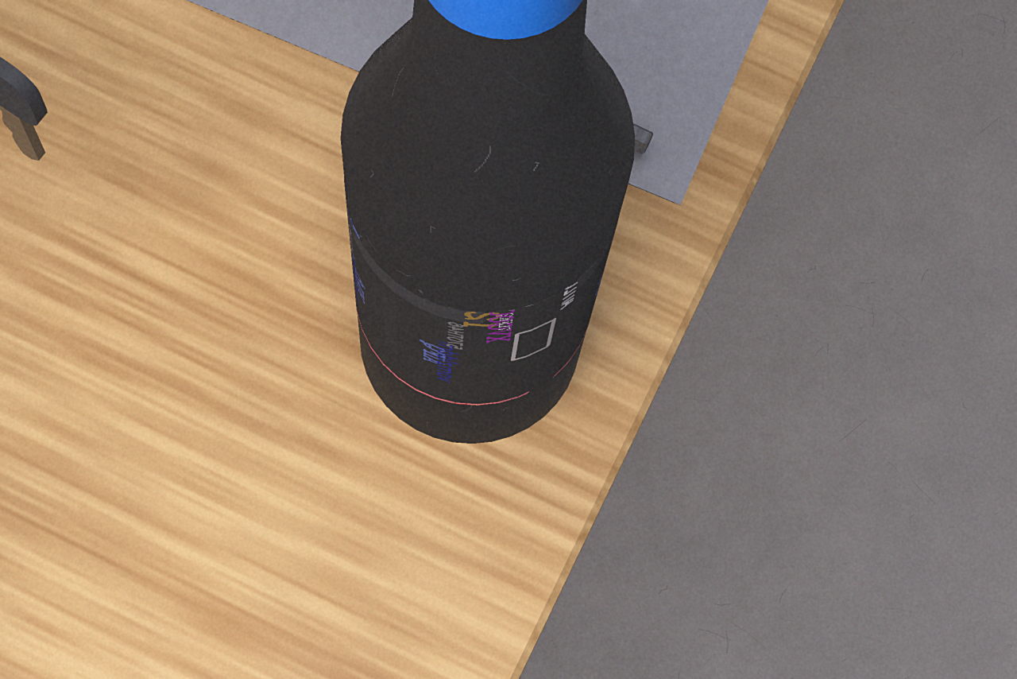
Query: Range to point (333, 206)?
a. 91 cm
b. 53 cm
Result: b
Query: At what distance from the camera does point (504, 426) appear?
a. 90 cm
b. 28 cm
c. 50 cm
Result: c
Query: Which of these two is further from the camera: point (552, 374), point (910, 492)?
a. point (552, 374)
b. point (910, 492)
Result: b
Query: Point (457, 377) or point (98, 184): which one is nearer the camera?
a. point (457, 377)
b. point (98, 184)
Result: a
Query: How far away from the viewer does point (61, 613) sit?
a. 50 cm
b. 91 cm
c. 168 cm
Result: a
